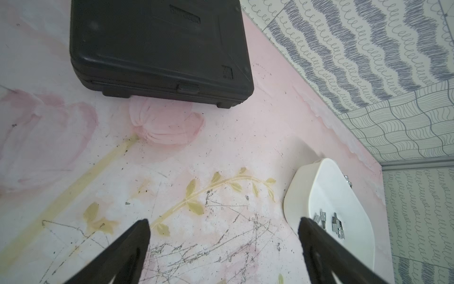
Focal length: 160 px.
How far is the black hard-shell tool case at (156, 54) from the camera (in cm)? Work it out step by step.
Real size ≈ 22.7 cm
Edge pixels: (70, 54), (248, 54)
Size in the image = 248 − 70 = 178 px
Distance from the camera = focal length × real size / size in the image = 160 × 22.7 / 178 = 20.4 cm
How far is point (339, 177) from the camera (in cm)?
35.8
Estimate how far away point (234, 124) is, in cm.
30.7
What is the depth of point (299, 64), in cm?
50.0
